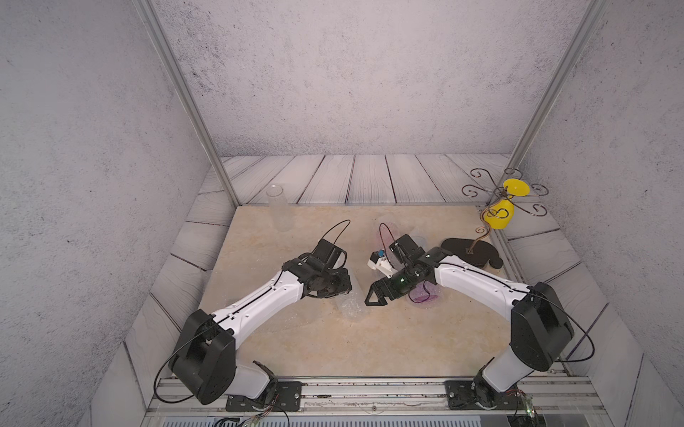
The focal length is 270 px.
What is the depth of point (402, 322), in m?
0.885
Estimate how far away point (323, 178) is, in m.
1.168
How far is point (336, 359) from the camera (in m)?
0.815
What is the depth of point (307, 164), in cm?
111.3
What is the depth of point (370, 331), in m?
0.869
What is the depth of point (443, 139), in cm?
103.5
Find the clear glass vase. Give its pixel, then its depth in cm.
(281, 211), 118.8 cm
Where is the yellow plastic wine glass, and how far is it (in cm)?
(498, 216), 74.7 cm
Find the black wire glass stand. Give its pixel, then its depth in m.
(500, 201), 0.843 m
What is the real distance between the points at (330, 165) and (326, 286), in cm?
59.2
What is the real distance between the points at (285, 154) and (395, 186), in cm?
49.0
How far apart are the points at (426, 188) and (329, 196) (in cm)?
44.1
